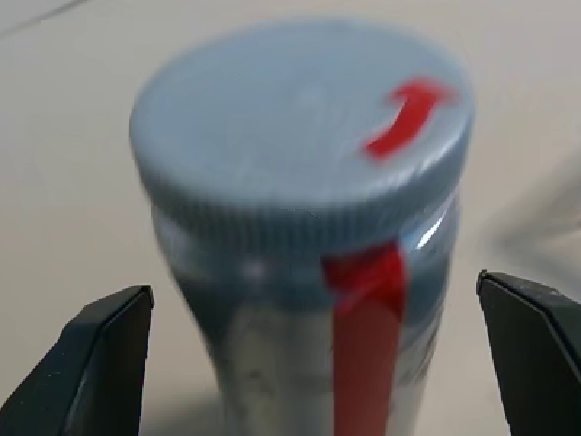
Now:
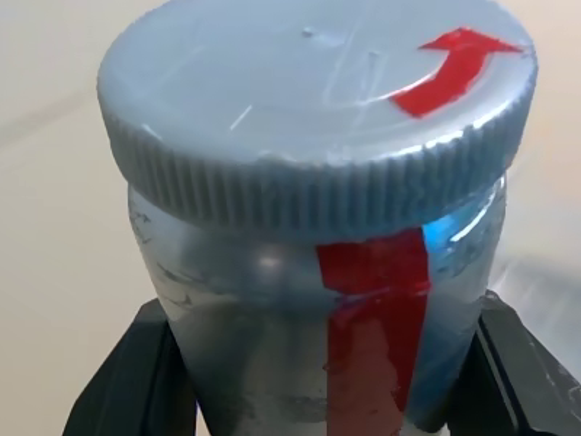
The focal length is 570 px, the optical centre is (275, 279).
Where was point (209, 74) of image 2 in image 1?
moved
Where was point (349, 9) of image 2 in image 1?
moved
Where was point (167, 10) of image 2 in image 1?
moved
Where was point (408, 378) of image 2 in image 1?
on the gripper
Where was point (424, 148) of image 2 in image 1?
moved
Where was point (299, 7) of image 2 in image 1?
moved
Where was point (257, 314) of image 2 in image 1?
on the gripper
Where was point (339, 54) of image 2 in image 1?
moved
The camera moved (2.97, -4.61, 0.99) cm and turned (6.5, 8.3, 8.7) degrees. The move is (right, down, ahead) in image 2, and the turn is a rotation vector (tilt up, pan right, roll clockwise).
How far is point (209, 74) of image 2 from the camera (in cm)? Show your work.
Same point in image 1: it moved, so can't triangulate
Depth by eye: about 6.5 cm
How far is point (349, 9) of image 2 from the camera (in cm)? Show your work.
Same point in image 1: it moved, so can't triangulate
Depth by eye: about 7.5 cm
